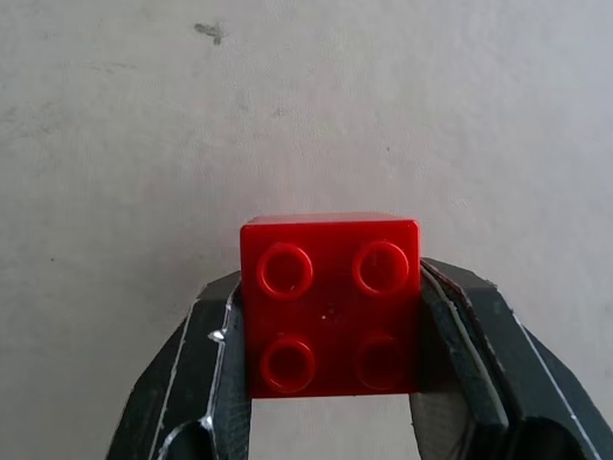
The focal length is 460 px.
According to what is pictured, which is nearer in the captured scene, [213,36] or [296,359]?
[296,359]

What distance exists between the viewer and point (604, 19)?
13.2cm

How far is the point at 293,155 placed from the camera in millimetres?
118

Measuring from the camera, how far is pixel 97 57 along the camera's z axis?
0.369ft

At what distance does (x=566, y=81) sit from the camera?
13.0cm

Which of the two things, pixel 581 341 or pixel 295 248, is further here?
pixel 581 341

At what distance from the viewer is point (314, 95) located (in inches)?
4.72

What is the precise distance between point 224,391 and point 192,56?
0.283ft

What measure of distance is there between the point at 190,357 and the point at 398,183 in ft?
0.248

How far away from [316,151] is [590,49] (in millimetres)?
84

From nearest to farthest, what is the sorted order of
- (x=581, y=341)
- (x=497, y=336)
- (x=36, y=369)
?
(x=497, y=336)
(x=36, y=369)
(x=581, y=341)

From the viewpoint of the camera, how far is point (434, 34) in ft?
0.410

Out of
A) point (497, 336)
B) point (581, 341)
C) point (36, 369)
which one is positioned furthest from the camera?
point (581, 341)

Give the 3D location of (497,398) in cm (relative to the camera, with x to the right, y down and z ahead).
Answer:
(2.5, 2.2, 6.0)

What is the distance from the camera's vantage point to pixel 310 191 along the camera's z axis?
0.388ft

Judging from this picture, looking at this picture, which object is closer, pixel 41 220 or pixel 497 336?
pixel 497 336

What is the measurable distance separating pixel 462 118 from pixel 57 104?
0.104m

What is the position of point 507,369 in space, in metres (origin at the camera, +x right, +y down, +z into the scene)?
(0.026, 0.018, 0.061)

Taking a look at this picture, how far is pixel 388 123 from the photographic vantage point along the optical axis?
0.122 meters

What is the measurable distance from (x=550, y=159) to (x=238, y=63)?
0.290 feet

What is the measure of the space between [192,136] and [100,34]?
0.113 ft

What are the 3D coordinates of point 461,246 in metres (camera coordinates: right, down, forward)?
(0.041, 0.004, 0.124)

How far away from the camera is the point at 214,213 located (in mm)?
115
